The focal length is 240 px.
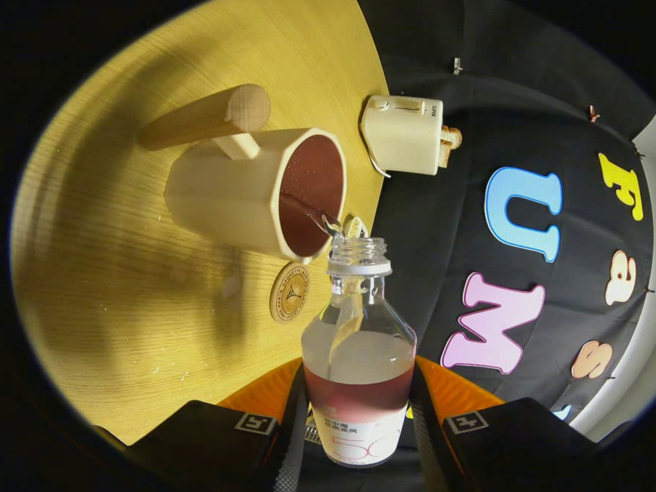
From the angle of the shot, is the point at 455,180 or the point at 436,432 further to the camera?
the point at 455,180

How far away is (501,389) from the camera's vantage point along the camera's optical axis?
0.52 metres

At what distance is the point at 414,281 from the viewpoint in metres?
0.66

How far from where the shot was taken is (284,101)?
221 millimetres

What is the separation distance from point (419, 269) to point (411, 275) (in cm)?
3.1

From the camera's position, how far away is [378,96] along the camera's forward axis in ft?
1.32

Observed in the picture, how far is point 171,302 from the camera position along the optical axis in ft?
0.48

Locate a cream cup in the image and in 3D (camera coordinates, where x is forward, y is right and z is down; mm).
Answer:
(255,194), at (93, -30, -24)

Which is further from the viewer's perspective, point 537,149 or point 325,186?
point 537,149

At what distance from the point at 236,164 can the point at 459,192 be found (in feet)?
2.34

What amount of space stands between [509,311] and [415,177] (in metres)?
0.56

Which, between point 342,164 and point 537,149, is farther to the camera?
point 537,149

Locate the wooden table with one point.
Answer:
(129, 278)

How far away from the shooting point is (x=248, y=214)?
0.10m

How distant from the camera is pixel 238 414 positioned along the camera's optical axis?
0.217 ft

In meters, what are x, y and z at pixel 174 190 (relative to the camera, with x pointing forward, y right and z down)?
(0.121, -0.094, -0.039)

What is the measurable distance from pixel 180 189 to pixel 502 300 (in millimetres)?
780

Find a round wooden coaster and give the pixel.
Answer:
[289, 293]

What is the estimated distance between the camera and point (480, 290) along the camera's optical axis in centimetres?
59.2

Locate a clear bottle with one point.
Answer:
[358, 352]

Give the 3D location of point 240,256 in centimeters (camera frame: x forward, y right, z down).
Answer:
(21.4, -8.2, 1.0)
